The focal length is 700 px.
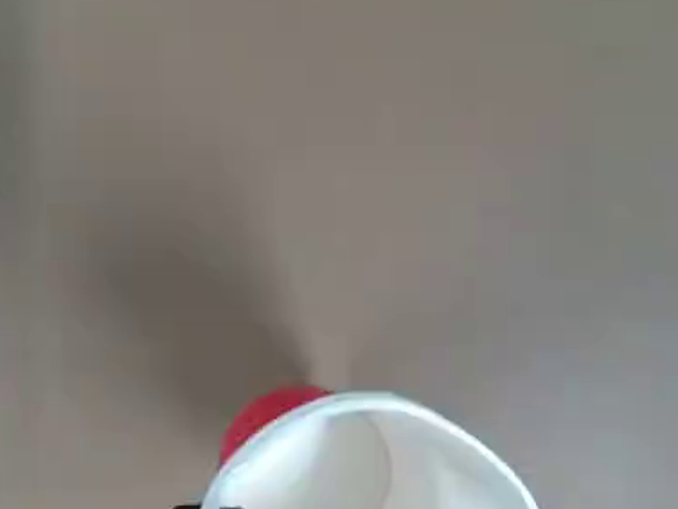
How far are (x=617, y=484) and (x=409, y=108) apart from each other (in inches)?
6.42

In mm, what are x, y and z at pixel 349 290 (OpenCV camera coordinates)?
(3, 14, 266)

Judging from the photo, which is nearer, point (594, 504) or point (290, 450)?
point (290, 450)

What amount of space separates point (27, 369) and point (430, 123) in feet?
0.59

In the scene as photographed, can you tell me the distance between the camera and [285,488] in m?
0.21

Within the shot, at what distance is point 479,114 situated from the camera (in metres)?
0.27

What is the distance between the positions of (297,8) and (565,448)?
0.19 m

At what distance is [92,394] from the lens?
259 millimetres

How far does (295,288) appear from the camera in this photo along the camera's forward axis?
264 millimetres

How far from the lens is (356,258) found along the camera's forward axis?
0.27m

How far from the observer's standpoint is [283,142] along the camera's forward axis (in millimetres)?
263

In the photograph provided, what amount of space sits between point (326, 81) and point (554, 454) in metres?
0.17

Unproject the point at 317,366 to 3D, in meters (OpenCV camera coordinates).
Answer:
(-0.009, 0.043, 0.265)

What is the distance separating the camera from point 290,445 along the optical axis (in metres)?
0.21

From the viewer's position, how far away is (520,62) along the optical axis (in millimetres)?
269

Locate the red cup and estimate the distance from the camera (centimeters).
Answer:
(391,499), 20.9 centimeters

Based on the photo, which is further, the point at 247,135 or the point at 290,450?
the point at 247,135

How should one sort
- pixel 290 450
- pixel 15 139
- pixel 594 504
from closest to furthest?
pixel 290 450
pixel 15 139
pixel 594 504
